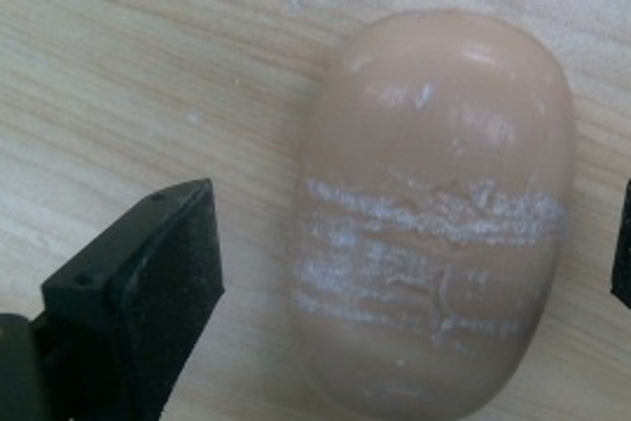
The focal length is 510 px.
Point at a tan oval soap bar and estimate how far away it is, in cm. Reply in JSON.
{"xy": [435, 211], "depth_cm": 9.5}
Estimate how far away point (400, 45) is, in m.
0.093
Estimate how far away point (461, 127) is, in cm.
9.3
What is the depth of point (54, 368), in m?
0.062
